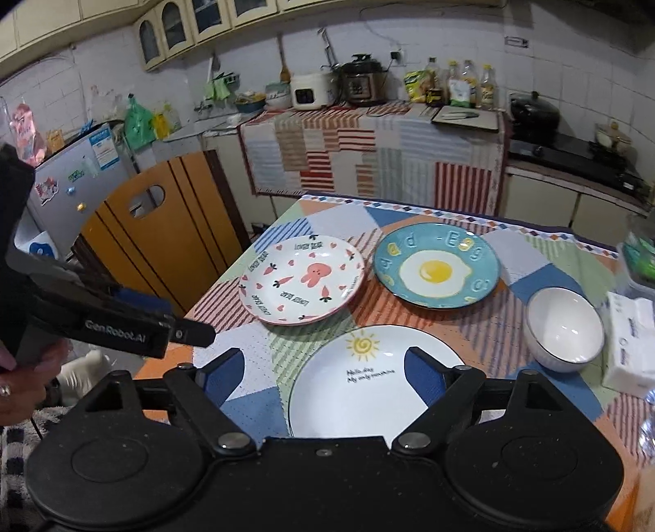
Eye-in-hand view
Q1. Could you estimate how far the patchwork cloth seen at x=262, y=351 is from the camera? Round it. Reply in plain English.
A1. The estimated depth of the patchwork cloth seen at x=262, y=351 from the camera is 41cm.

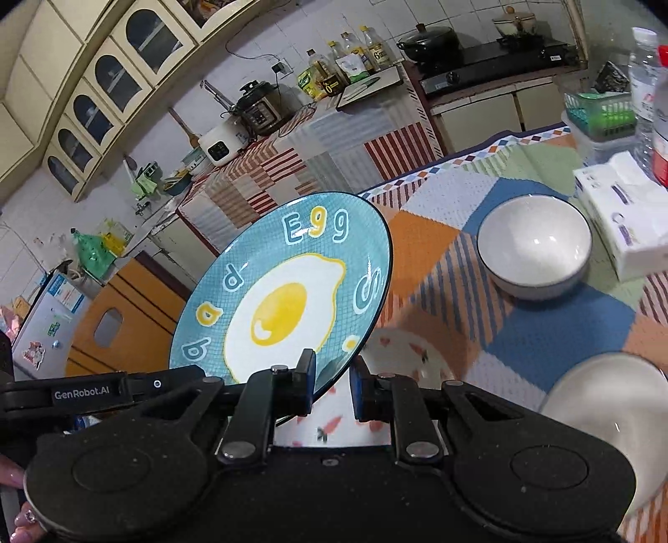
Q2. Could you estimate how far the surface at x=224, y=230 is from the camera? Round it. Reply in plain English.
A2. The estimated depth of the surface at x=224, y=230 from the camera is 163cm.

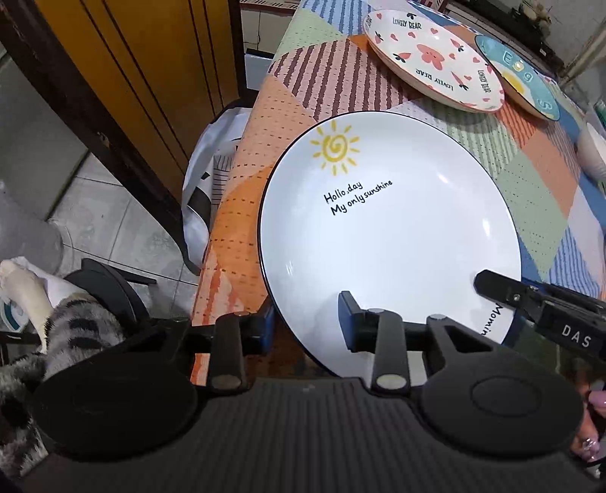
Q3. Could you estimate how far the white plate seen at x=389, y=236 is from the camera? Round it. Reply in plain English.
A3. The estimated depth of the white plate seen at x=389, y=236 from the camera is 19cm.

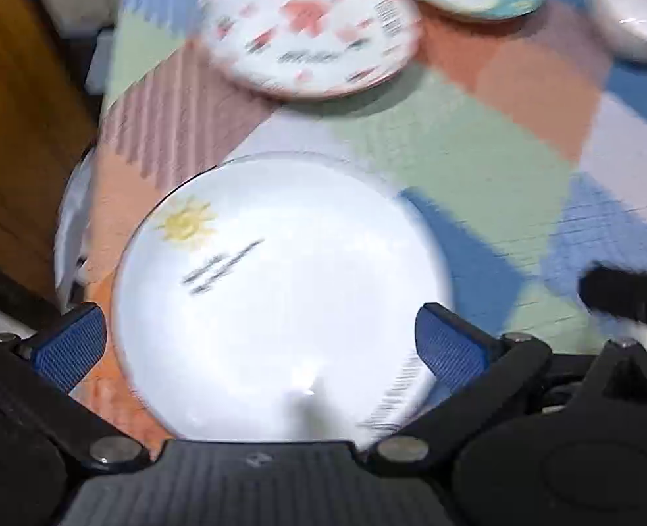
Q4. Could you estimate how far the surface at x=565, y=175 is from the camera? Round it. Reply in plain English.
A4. The estimated depth of the surface at x=565, y=175 from the camera is 38cm.

